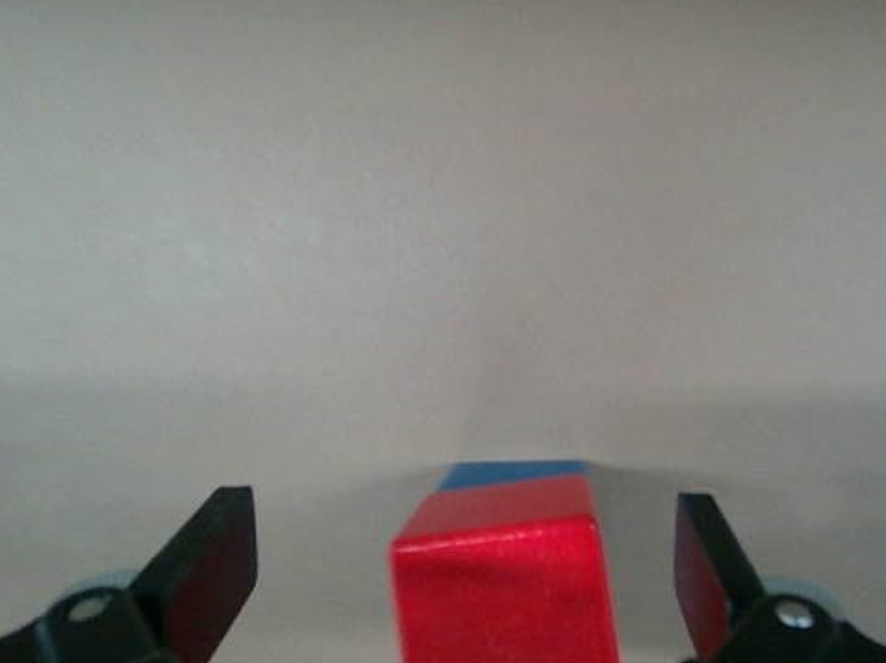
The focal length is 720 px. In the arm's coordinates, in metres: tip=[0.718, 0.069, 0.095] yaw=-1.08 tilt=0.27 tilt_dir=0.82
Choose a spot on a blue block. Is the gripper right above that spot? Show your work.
Blue block: at (468, 473)
Where the gripper would land: (512, 449)
Offset right in the image ≈ -0.015 m
Offset up in the image ≈ -0.007 m
Image right, in the arm's axes = (cos(yaw), sin(yaw)) = (cos(-1.08), sin(-1.08)) = (0.471, -0.882)
Image up, in the arm's axes = (-sin(yaw), cos(yaw)) = (0.882, 0.471)
Move = offset right · image right + offset up · image up = -0.015 · (0.471, -0.882) + (-0.007) · (0.882, 0.471) = (-0.013, 0.010) m
Goal = tip + move = (0.718, 0.069) + (-0.013, 0.010) = (0.705, 0.079) m
Length of the move = √((-0.013)² + 0.010²) = 0.016 m
Lined up (within 0.02 m)? 0.016 < 0.02, so yes
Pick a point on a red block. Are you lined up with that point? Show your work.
Red block: at (501, 589)
Where the gripper would land: (512, 449)
Offset right in the image ≈ 0.005 m
Offset up in the image ≈ -0.020 m
Image right, in the arm's axes = (cos(yaw), sin(yaw)) = (cos(-1.08), sin(-1.08)) = (0.471, -0.882)
Image up, in the arm's axes = (-sin(yaw), cos(yaw)) = (0.882, 0.471)
Move = offset right · image right + offset up · image up = 0.005 · (0.471, -0.882) + (-0.020) · (0.882, 0.471) = (-0.015, -0.014) m
Goal = tip + move = (0.718, 0.069) + (-0.015, -0.014) = (0.703, 0.055) m
Length of the move = √((-0.015)² + (-0.014)²) = 0.021 m
Lined up (within 0.02 m)? 0.021 ≥ 0.02, so no
